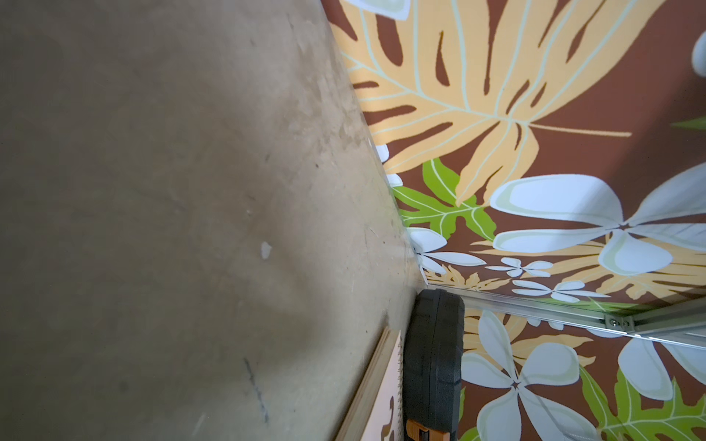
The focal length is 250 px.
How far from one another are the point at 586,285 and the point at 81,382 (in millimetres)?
579

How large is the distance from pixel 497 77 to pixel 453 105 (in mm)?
31

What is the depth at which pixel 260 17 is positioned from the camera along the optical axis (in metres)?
0.08

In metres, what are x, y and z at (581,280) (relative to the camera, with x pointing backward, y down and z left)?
(-0.398, 0.090, -0.371)

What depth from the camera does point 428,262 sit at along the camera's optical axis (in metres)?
0.51

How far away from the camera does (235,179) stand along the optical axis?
0.238 ft

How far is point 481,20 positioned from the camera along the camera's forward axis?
0.439 feet

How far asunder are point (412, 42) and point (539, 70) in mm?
79

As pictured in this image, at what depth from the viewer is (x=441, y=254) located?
0.45m

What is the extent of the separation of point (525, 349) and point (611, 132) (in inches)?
21.17

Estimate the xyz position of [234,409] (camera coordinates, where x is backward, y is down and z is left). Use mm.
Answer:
(-76, 55, 36)

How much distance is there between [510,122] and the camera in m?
0.18

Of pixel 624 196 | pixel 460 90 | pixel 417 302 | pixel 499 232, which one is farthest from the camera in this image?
pixel 417 302

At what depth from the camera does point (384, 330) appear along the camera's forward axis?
224 mm

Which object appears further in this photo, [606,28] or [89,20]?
[606,28]

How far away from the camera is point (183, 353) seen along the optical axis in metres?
0.06

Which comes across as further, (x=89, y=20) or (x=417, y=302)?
(x=417, y=302)

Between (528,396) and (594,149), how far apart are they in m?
0.54

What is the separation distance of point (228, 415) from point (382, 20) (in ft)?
0.61

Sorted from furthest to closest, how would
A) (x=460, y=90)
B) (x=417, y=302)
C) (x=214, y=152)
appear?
(x=417, y=302), (x=460, y=90), (x=214, y=152)

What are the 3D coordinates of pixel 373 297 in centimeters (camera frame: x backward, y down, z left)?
(-19.5, 5.7, -1.7)

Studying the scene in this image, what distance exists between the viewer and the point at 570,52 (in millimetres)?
137

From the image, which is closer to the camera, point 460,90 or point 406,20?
point 406,20
